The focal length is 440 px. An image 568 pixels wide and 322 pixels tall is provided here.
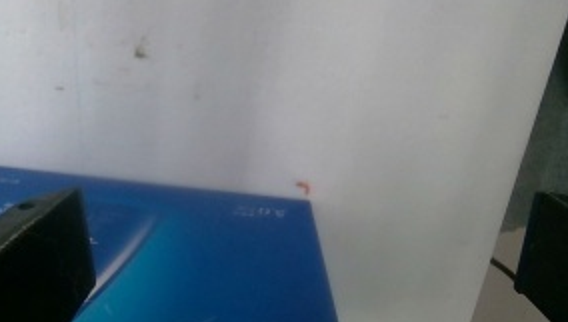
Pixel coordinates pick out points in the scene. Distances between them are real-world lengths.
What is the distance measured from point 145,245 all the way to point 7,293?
0.503 ft

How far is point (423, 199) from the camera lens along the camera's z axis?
305 millimetres

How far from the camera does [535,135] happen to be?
39.6 centimetres

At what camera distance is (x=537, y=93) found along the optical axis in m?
0.29

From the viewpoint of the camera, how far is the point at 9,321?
64mm

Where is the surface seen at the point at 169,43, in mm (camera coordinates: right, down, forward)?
(-71, -72, 268)

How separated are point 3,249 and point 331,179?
246 mm

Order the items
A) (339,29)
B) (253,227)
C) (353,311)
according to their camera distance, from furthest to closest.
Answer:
(353,311) > (339,29) > (253,227)

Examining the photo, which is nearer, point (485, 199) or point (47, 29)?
point (47, 29)

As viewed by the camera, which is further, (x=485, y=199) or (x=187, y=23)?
(x=485, y=199)

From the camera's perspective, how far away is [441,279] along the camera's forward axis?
1.065ft

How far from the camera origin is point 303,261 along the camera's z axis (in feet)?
0.72

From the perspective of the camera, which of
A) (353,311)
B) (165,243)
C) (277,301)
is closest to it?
(277,301)

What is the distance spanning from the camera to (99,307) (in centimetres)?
16.3

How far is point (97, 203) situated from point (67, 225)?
0.19m

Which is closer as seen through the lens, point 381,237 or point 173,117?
point 173,117

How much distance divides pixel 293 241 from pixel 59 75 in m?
0.18

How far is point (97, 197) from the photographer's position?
0.856 ft

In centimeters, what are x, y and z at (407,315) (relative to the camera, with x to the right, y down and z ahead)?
(9.4, 11.9, 33.3)

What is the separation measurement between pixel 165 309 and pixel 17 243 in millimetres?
111

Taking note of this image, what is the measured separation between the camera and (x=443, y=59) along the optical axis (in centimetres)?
27.9

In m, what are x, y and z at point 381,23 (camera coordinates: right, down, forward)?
(0.058, -0.083, 0.271)

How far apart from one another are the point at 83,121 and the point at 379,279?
23.6 cm
